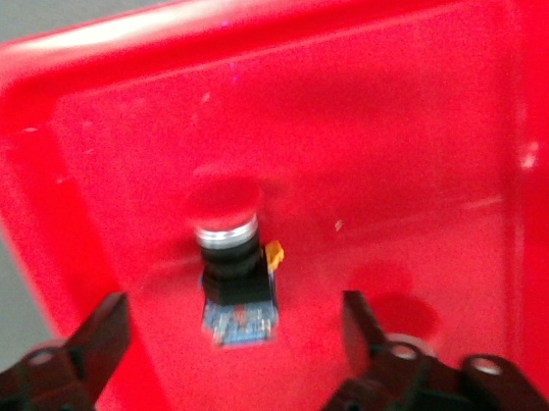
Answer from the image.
With the gripper as reference, the red tray at [393, 90] sits to the right.
The axial distance from the jaws to the red tray at [393, 90] is 2.8 centimetres.
To bring the jaws onto the red tray at [393, 90] vertically in the wrist view, the gripper should travel 9.8 centimetres up.
